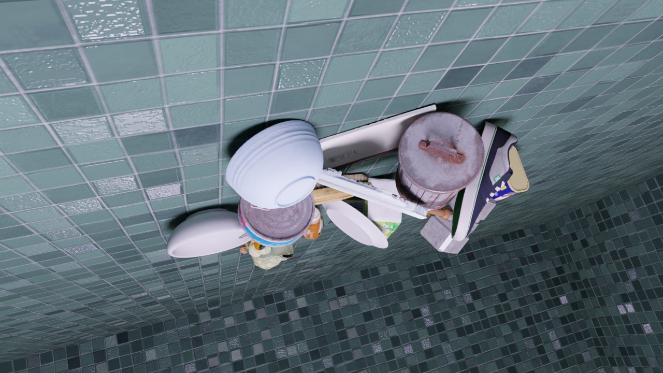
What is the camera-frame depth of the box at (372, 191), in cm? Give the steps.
Opposite edges: (320, 174), (426, 214)
Actual span across the line of sight ≈ 19.6 cm
Span in pixels = sqrt((426 - 320)^2 + (214 - 174)^2) = 113 px
Focal length ≈ 480 px
Distance = focal length * actual span / span in pixels = 480 * 19.6 / 113 = 83.3 cm
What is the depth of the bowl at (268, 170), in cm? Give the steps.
Opposite edges: (227, 166), (323, 166)
Actual span across the line of sight ≈ 14.1 cm
Span in pixels = 323 - 227 = 96 px
Distance = focal length * actual span / span in pixels = 480 * 14.1 / 96 = 70.5 cm
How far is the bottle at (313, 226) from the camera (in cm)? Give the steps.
Opposite edges: (318, 208), (305, 238)
Actual span across the line of sight ≈ 7.9 cm
Span in pixels = sqrt((318 - 305)^2 + (238 - 208)^2) = 33 px
Distance = focal length * actual span / span in pixels = 480 * 7.9 / 33 = 114.9 cm
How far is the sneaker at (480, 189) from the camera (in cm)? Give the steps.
Opposite edges: (503, 129), (460, 240)
Actual span across the line of sight ≈ 22.0 cm
Span in pixels = sqrt((503 - 460)^2 + (240 - 129)^2) = 119 px
Distance = focal length * actual span / span in pixels = 480 * 22.0 / 119 = 88.7 cm
